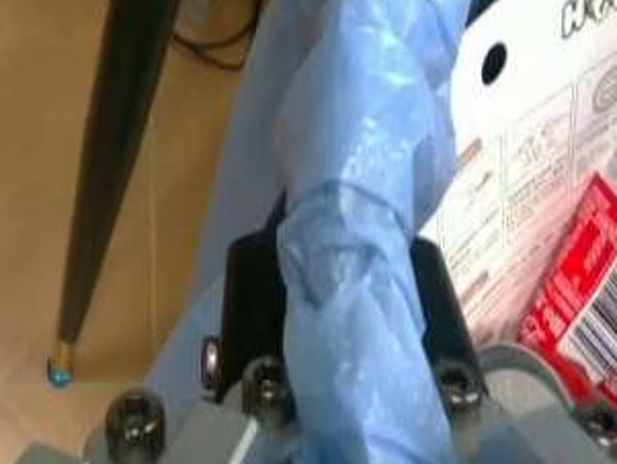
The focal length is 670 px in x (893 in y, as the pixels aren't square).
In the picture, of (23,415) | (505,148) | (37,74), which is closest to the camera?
(505,148)

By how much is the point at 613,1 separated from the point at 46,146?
0.87 metres

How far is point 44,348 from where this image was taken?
820mm

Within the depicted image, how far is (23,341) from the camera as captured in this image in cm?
81.4

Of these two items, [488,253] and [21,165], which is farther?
[21,165]

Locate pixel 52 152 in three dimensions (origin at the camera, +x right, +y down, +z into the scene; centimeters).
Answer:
(-35.7, -8.2, 90.3)

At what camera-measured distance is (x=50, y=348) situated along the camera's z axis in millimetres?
821

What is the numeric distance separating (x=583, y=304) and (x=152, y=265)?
76.9 cm

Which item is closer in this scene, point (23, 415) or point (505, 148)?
point (505, 148)

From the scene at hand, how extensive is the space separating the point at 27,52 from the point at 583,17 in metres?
0.93

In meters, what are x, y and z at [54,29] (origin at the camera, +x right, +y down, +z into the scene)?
(-0.378, -0.225, 0.963)

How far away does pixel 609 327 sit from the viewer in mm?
184

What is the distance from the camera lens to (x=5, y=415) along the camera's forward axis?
780 mm

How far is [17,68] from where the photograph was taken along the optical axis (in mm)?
923

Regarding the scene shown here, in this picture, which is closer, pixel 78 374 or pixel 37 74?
pixel 78 374

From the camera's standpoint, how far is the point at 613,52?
0.16 metres

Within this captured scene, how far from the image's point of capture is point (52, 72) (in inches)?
37.00

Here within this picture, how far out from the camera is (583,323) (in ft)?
0.62

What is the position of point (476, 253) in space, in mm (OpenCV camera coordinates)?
(42, 4, 171)

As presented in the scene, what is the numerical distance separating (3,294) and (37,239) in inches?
2.80

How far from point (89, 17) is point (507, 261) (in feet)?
3.05

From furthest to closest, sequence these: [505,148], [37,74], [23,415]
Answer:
[37,74] > [23,415] > [505,148]

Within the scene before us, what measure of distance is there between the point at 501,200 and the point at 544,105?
2.0cm
